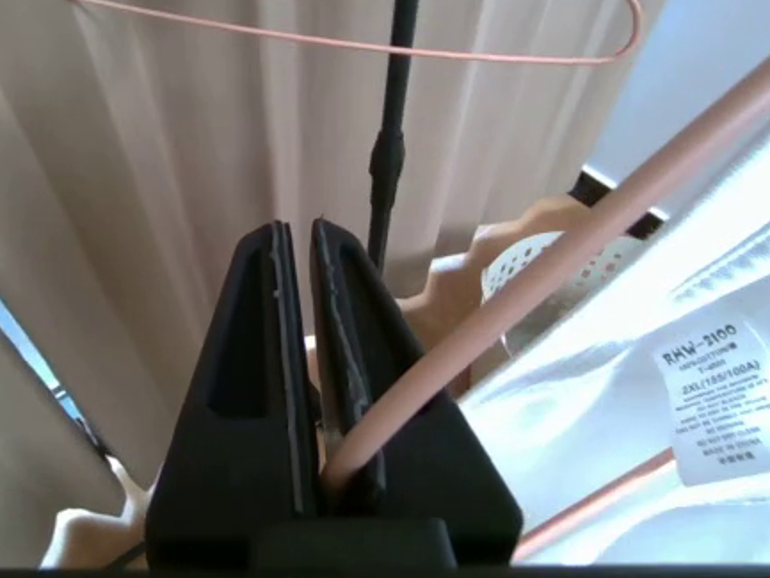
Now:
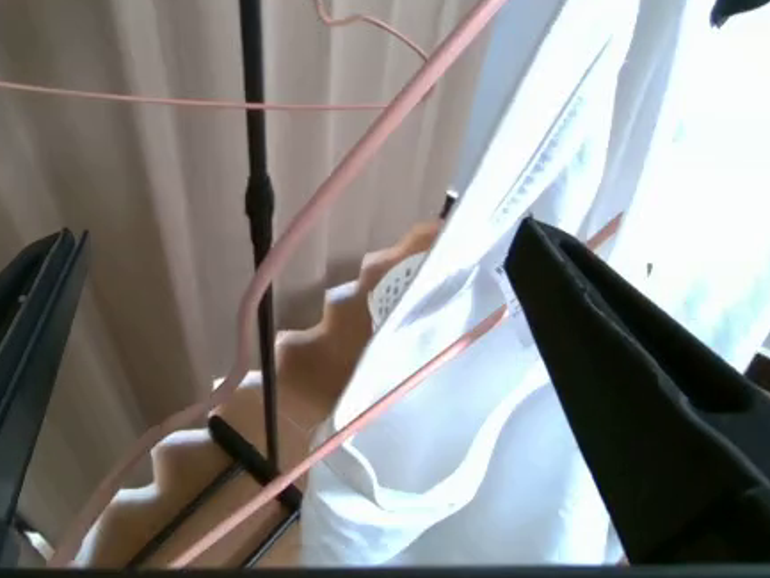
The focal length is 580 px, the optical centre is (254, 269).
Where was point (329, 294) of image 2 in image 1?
[435, 264]
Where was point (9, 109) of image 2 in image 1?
[132, 35]
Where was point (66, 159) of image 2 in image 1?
[184, 94]
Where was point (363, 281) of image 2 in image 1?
[474, 255]
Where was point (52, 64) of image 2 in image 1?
out of view
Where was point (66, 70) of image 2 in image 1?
out of view
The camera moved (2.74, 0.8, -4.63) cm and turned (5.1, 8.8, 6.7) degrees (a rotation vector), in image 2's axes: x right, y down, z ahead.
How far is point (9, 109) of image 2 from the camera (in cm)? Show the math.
In image 1: (132, 35)
Lens distortion: small
Corrected for the turn = (132, 35) rotated by (-5.1, -8.8, -6.7) degrees = (16, 105)
Parallax in x = 16 - 9 = 7 px, too small to triangulate
Depth by eye ≈ 59.9 cm
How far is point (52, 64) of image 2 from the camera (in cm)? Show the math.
In image 1: out of view, so can't triangulate
Depth by eye ≈ 60.7 cm
